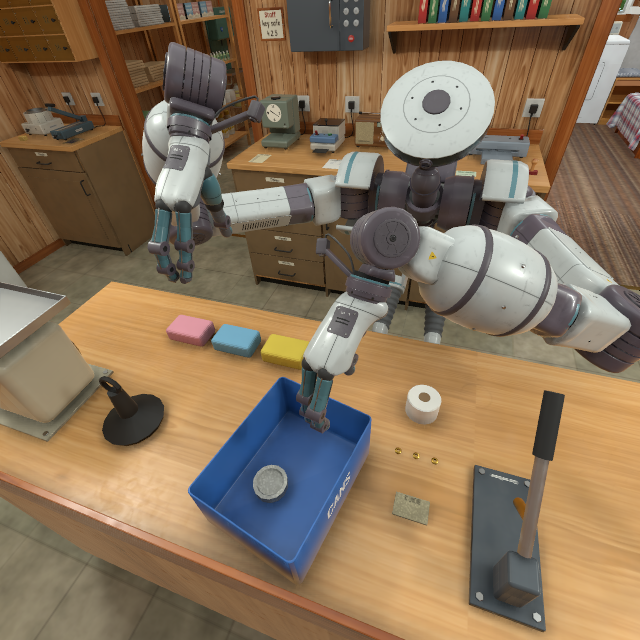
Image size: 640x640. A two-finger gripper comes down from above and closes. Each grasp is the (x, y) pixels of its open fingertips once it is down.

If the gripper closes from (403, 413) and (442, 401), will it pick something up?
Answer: Yes

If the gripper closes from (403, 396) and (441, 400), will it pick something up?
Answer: Yes

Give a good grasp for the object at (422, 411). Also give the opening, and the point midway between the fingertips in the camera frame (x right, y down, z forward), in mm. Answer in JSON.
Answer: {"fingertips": [[401, 400], [443, 412]], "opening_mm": 88, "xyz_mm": [216, 182, 771]}

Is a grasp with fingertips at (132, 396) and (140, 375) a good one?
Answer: No

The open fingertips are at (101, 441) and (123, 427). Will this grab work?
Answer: No

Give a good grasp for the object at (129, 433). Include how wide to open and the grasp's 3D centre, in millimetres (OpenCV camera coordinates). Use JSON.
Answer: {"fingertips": [[102, 394], [123, 381]], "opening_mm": 42, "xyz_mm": [-410, 135, 724]}

